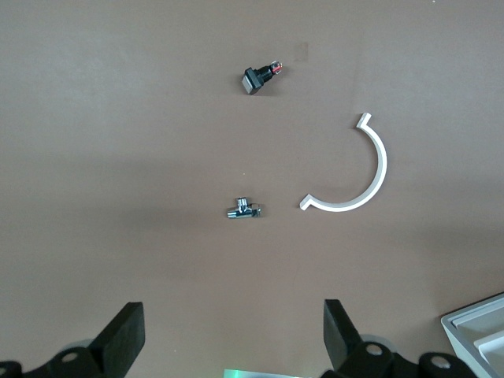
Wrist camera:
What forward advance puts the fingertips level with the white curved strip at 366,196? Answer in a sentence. Along the gripper's pointing direction, the white curved strip at 366,196 lies ahead of the fingertips by 36.9 centimetres.
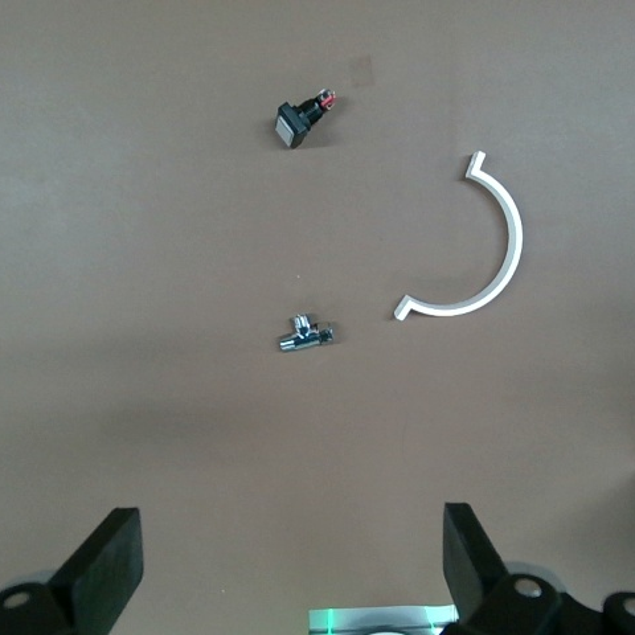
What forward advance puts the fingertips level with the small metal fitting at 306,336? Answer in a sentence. Along the gripper's pointing direction, the small metal fitting at 306,336 lies ahead of the fingertips by 40.6 centimetres.
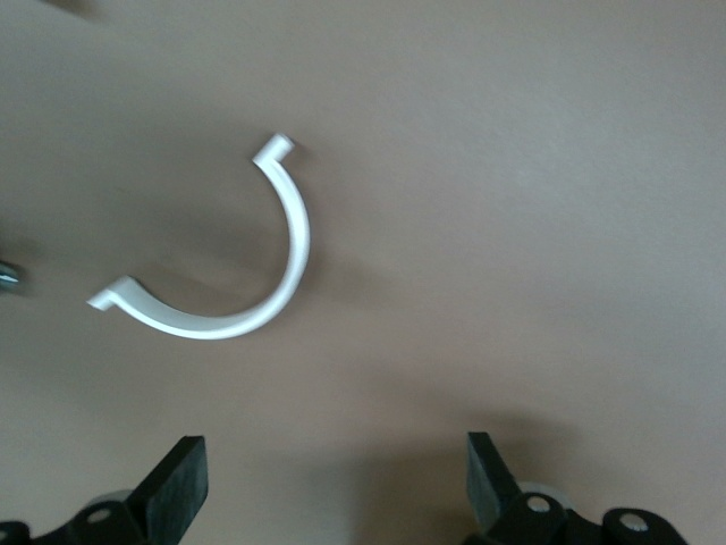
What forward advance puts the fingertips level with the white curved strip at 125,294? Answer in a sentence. Along the gripper's pointing direction, the white curved strip at 125,294 lies ahead of the fingertips by 17.4 centimetres.
